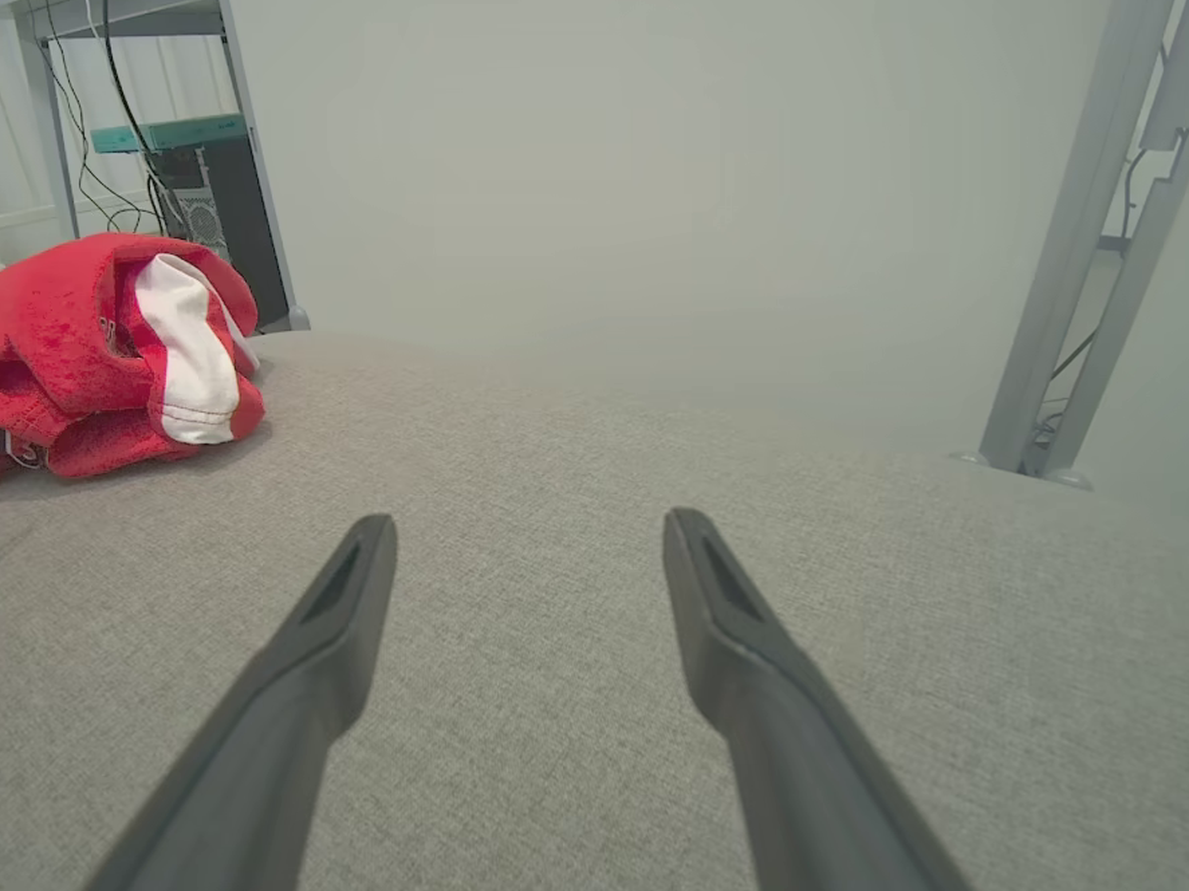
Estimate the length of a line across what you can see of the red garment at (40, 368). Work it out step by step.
True size ≈ 10.4 cm
Edge pixels: (20, 263), (61, 473)
Size in the image = √((61 − 20)² + (473 − 263)²) = 214 px
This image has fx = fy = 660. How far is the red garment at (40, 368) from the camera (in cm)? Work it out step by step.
Distance from the camera = focal length × true size ÷ size in the image = 660 × 10.4 ÷ 214 = 32.1 cm
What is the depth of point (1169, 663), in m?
0.194
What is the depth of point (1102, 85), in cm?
42.4
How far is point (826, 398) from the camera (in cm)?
62.1
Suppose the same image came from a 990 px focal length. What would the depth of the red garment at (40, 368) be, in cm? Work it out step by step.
Distance from the camera = focal length × true size ÷ size in the image = 990 × 10.4 ÷ 214 = 48.1 cm
